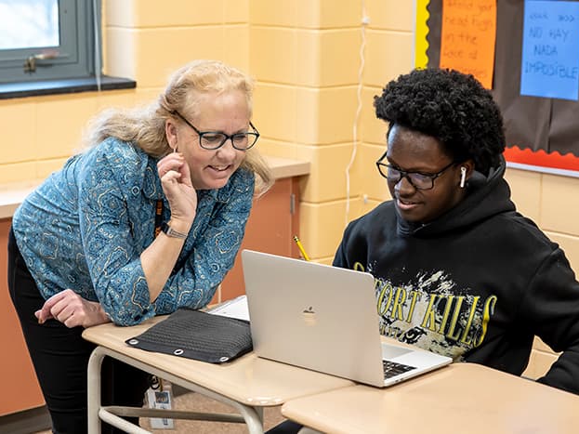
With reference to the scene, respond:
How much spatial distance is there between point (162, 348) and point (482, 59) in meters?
1.76

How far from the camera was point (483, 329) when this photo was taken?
201 cm

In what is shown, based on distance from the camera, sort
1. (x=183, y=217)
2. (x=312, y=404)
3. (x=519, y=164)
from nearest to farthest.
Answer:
(x=312, y=404) → (x=183, y=217) → (x=519, y=164)

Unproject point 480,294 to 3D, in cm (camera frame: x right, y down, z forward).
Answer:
(37, 15, 201)

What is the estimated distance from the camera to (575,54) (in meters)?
3.06

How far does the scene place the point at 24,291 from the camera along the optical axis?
2.25 m

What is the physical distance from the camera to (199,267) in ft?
7.19

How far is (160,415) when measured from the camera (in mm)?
2250

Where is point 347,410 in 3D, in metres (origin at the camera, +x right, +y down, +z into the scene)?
(0.09, 0.31, 1.66)

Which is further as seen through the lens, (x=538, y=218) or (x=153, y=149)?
(x=538, y=218)

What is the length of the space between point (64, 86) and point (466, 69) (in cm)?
131

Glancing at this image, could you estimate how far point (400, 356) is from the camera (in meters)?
1.91

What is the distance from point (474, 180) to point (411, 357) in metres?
0.41

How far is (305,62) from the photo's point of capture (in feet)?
12.1

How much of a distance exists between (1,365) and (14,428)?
248 mm

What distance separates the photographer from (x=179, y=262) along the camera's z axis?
2246 mm

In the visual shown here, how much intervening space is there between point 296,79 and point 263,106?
20 cm

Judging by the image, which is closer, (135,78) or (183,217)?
(183,217)

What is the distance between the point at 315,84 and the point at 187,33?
48cm

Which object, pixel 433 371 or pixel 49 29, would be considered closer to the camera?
pixel 433 371

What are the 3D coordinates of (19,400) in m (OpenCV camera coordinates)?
(-0.82, 0.56, 3.17)

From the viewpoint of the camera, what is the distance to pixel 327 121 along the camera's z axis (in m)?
3.71

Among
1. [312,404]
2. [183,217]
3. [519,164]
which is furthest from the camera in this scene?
[519,164]
